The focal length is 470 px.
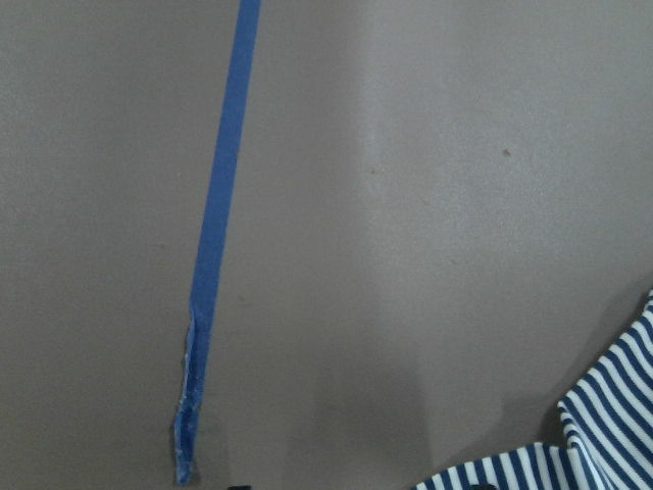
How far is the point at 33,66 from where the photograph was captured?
0.206 meters

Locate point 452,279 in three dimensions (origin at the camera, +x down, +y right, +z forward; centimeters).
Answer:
(1.3, 5.1, 19.1)

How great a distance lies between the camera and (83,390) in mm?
169

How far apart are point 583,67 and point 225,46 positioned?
0.170 metres

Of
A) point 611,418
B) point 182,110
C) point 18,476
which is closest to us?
point 18,476

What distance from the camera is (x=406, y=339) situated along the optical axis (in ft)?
0.599

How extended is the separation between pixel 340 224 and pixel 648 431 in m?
0.140

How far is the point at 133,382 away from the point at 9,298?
5.7cm

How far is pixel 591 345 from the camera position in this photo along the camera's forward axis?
0.188 meters

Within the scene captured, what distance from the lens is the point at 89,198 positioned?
190 mm

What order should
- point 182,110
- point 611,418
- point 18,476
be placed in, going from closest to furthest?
point 18,476, point 611,418, point 182,110

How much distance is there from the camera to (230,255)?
0.615 ft

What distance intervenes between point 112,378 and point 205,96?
12.2 cm

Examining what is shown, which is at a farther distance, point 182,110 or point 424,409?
point 182,110

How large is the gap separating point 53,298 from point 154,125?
0.265ft

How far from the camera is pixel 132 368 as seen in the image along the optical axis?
172 millimetres

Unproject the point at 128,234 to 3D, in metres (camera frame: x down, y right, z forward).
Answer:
(-0.005, -0.078, 0.187)

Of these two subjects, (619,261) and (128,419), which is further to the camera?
(619,261)

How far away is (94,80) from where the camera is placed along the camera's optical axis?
20.6cm

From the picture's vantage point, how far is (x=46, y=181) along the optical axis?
0.191m

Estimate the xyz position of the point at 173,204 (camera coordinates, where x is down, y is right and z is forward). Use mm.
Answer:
(-17, -62, 192)

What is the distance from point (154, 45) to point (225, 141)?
5.9 cm
